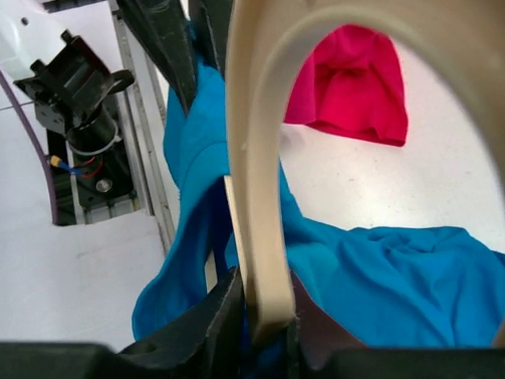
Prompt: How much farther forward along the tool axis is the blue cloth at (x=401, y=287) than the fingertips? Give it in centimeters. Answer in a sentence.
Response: Only counting the approach direction, the blue cloth at (x=401, y=287) is forward of the fingertip plane by 13.2 centimeters.

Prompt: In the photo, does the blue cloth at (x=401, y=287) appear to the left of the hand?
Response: No

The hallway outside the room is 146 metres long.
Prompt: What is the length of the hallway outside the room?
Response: The hallway outside the room is 146 metres long.

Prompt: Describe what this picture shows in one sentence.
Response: A close-up camera view shows a gripper with a beige, curved part in front of a crumpled blue cloth, with a pinkish-red cloth on a white surface and black robot hardware nearby.

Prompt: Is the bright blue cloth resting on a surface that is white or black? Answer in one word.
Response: White

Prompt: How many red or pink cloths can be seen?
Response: There is one red or pink cloth.

